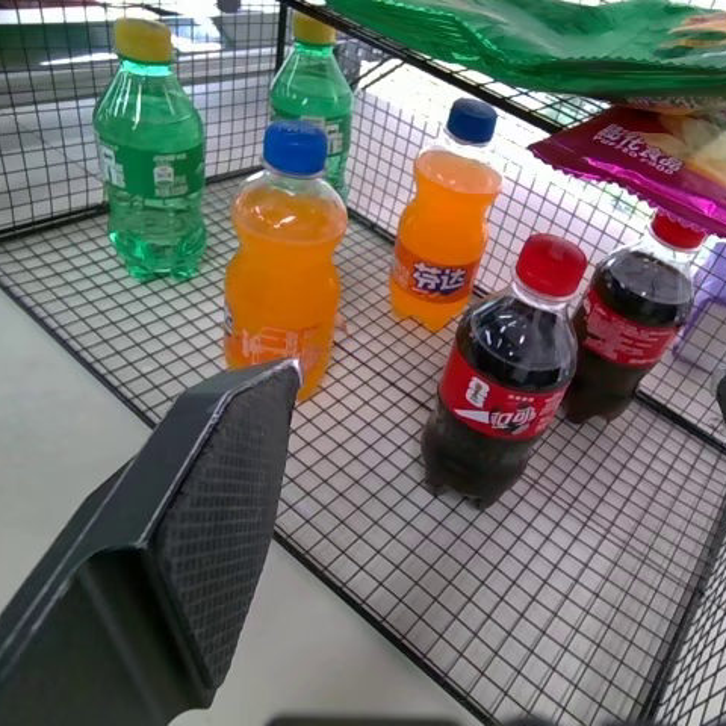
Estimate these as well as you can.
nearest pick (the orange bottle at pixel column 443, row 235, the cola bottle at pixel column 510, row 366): the cola bottle
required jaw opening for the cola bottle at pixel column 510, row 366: 0.06 metres
